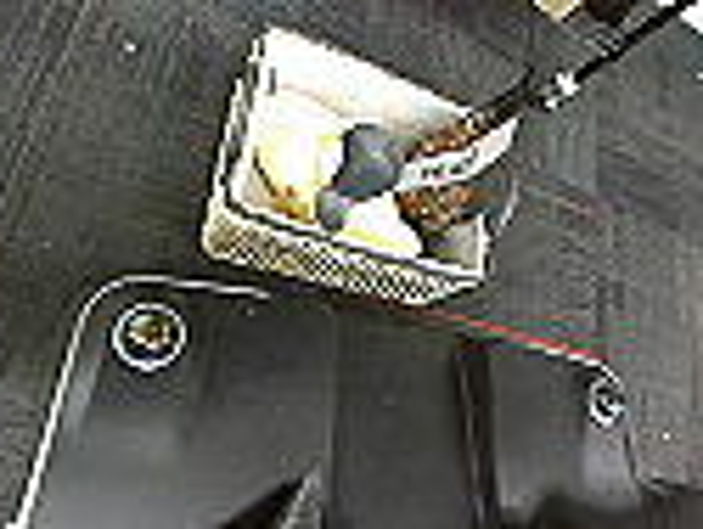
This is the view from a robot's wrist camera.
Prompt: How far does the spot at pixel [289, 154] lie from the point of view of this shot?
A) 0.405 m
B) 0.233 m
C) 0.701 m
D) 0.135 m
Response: C)

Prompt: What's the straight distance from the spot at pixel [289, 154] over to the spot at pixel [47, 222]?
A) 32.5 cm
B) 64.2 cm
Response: A)

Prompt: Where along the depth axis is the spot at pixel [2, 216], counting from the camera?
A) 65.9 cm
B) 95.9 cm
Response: A)

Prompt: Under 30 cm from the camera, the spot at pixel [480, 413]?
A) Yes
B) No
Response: B)

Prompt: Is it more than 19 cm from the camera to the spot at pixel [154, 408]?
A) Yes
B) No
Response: A)

